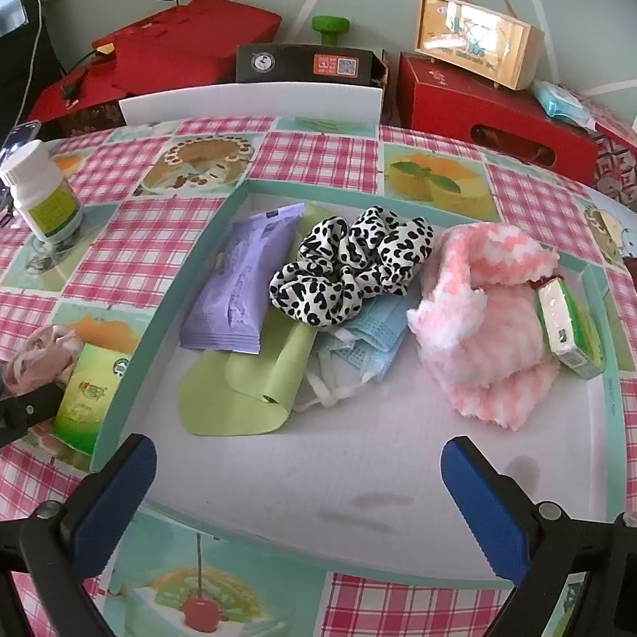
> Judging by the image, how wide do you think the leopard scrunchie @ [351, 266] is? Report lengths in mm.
Around 50 mm, I'd say.
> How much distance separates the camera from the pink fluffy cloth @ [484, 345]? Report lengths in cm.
About 14.9 cm.
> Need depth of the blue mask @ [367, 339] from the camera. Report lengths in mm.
183 mm.
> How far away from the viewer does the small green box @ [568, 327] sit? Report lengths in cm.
Depth: 15.0 cm.
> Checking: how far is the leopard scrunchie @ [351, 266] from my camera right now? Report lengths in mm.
The camera is 183 mm from the leopard scrunchie @ [351, 266].
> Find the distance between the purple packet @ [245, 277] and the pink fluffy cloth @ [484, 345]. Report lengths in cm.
The distance is about 13.1 cm.
